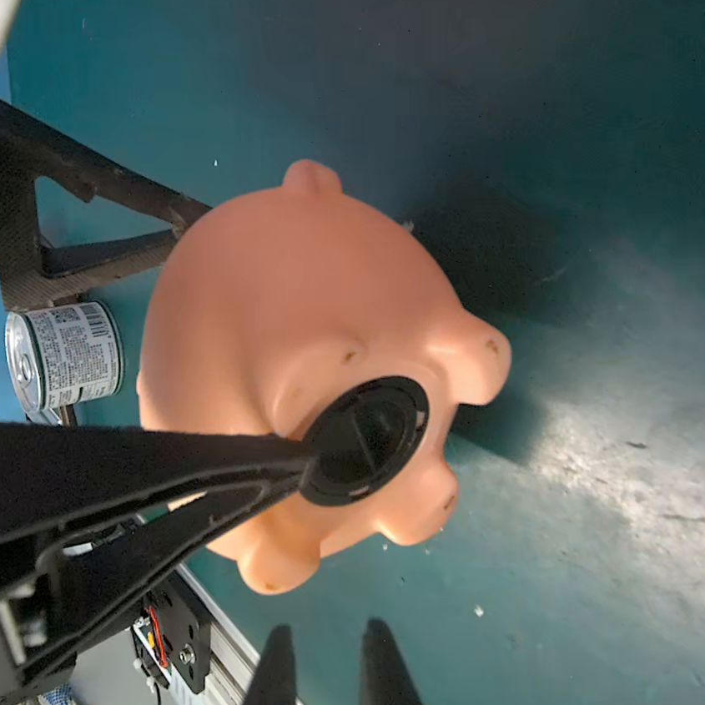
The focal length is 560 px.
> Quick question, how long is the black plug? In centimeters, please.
4.2
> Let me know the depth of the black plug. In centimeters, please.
15.3
